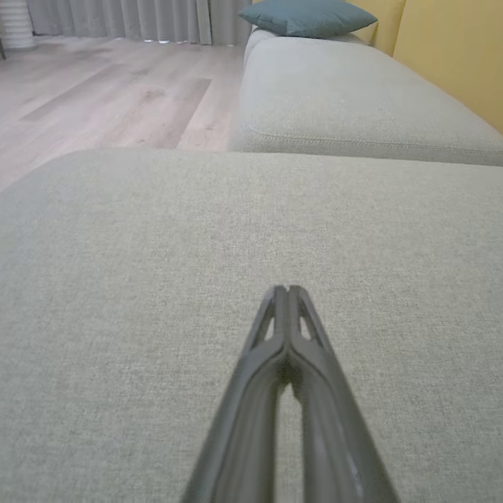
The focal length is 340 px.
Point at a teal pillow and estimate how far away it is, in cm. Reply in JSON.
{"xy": [293, 18], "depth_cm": 140.9}
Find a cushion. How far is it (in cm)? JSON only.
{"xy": [332, 100], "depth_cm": 67.9}
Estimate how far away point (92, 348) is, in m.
0.201
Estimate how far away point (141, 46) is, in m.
2.888
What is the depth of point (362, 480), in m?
0.052
